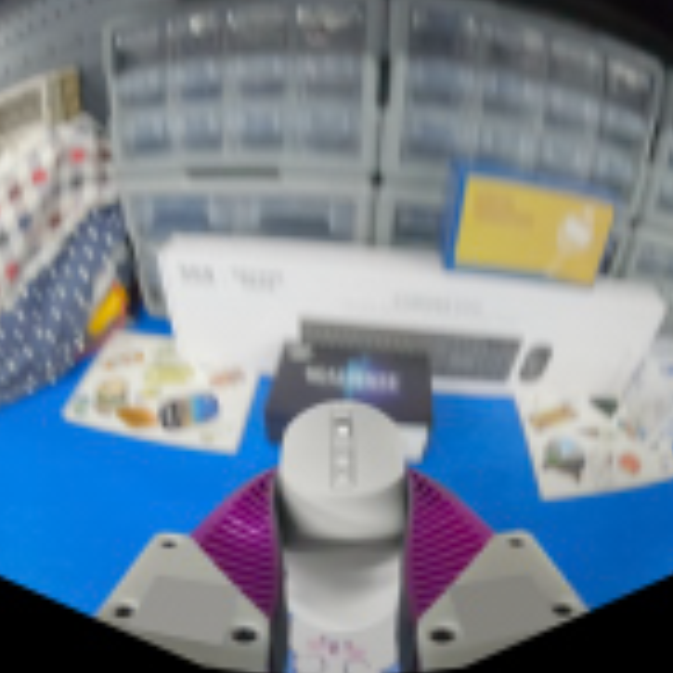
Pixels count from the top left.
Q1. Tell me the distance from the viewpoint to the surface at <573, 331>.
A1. 35.7 cm

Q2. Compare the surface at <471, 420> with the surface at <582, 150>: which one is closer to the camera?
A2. the surface at <582, 150>

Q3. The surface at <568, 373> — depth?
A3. 39.1 cm

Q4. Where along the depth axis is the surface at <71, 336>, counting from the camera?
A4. 39.6 cm

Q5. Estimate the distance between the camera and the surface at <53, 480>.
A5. 30.4 cm

